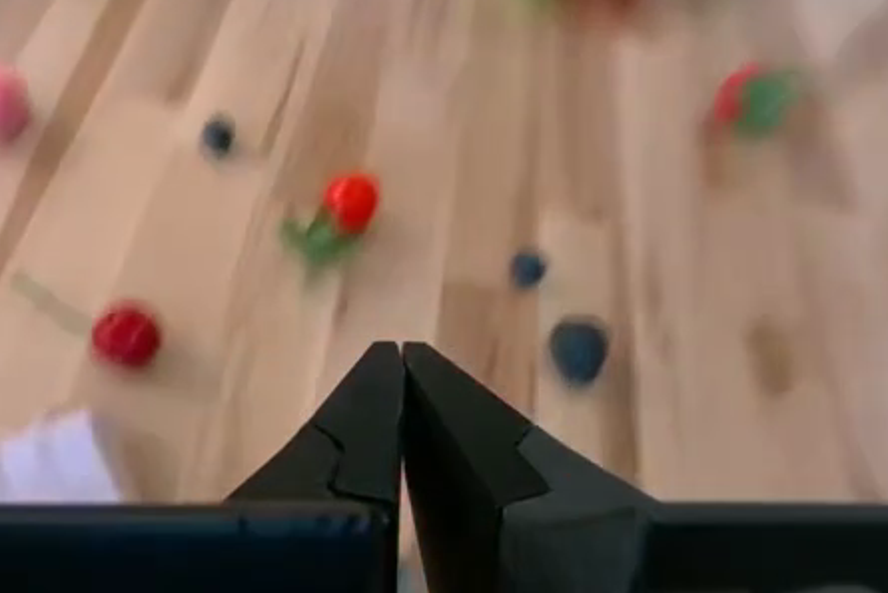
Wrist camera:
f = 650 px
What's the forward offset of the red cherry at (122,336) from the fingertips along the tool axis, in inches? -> ~4.7 inches
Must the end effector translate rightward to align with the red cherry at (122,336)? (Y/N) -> N
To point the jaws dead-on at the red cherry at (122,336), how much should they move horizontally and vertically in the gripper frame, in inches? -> left: 3.8 inches, down: 2.0 inches
